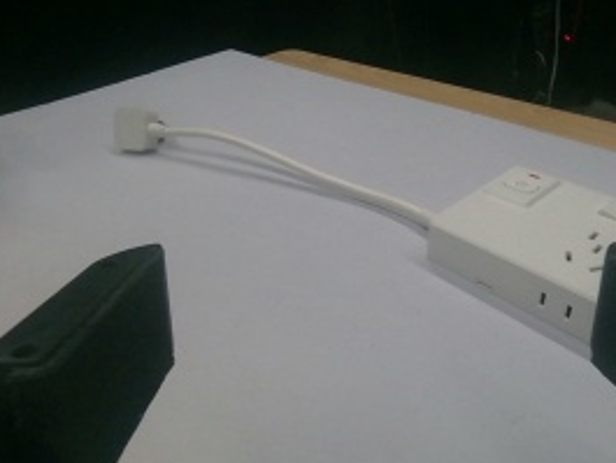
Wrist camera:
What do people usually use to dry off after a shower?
A towel
Find the distance between the power strip at x=579, y=245 and the camera. No need to be exact.
Around 24 cm
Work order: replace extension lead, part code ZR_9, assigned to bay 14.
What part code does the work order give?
ZR_9
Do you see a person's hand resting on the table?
No, there is no hand on the table.
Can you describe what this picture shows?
A white power strip with a short cord and plug lies on a pale tabletop, with dark gripper fingers at the left and right edges.
distance camera point x=491, y=77
No need to be exact.
Around 172 cm
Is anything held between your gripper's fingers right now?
No, the gripper doesn't appear to be holding anything.
If you measured straight from point x=224, y=166 to the power strip at x=579, y=245 with a ruler, what would you get? No need to be exact.
Around 27 cm
